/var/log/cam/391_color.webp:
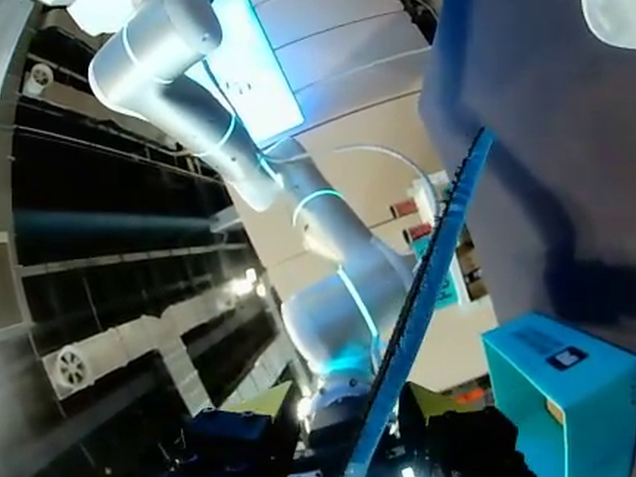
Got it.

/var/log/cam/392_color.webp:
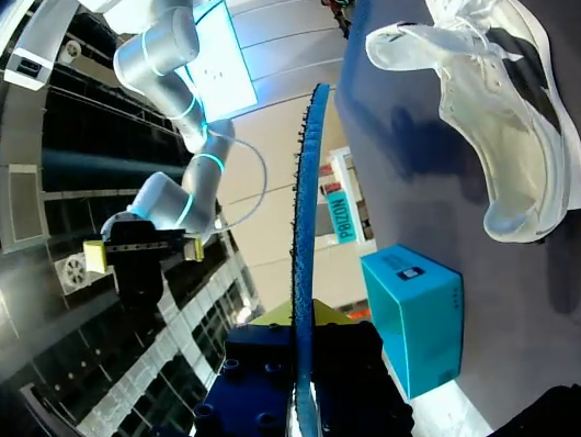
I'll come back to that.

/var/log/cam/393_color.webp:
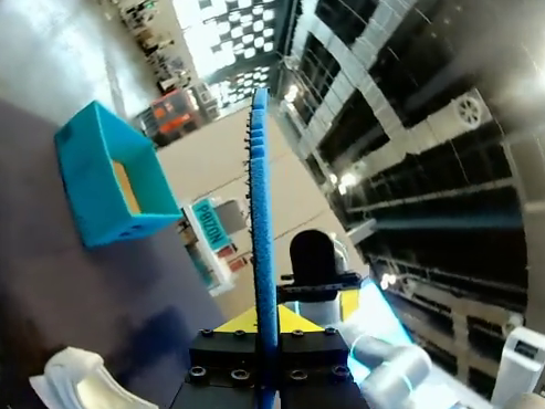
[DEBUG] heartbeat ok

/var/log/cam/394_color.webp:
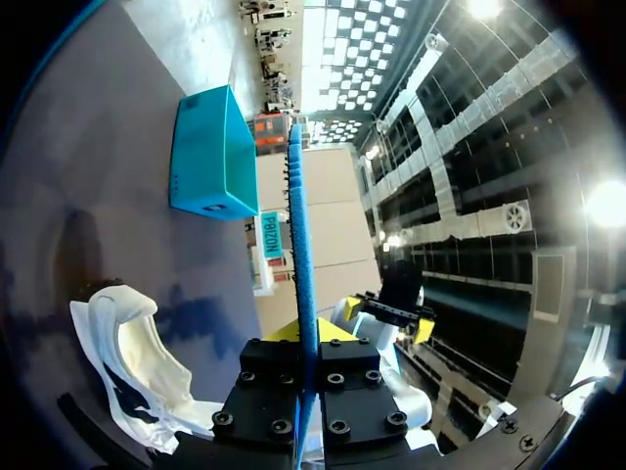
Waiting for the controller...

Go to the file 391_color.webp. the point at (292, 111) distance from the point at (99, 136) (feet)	17
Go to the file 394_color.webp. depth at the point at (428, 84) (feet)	13
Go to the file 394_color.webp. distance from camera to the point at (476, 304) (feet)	12
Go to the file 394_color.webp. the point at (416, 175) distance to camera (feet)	19
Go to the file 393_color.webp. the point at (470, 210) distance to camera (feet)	12
